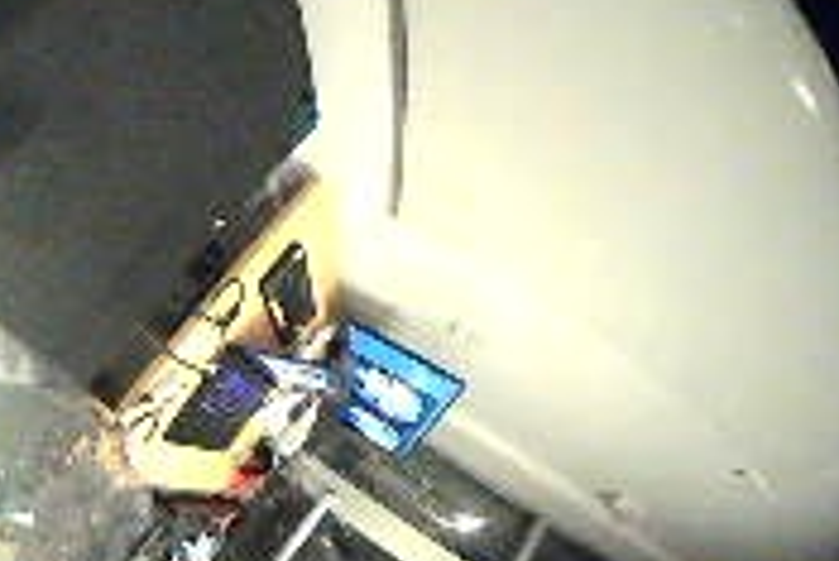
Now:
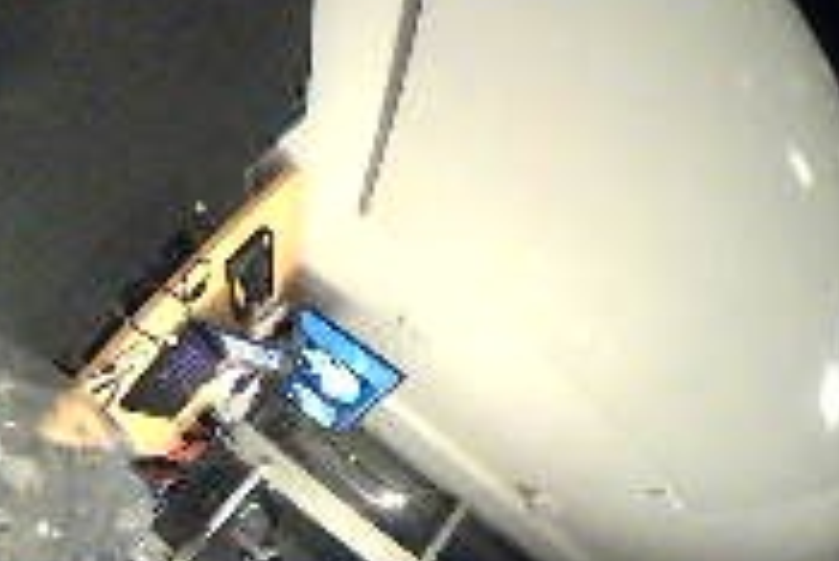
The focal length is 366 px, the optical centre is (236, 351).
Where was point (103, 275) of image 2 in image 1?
[132, 303]
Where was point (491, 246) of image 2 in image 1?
[533, 226]
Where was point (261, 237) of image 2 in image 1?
[292, 252]
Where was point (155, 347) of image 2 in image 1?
[195, 375]
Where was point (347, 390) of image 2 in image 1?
[407, 408]
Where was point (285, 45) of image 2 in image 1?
[279, 51]
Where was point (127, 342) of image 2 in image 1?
[163, 371]
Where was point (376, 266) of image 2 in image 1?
[419, 270]
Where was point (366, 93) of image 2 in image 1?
[373, 87]
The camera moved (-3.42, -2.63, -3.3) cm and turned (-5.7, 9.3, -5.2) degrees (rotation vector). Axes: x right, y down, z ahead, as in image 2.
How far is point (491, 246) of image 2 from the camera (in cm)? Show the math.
Same point in image 1: (533, 226)
Lens distortion: too large to triangulate
Depth ≈ 57.8 cm
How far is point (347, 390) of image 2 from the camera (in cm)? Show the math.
Same point in image 1: (407, 408)
Lens distortion: too large to triangulate
Depth ≈ 123.0 cm
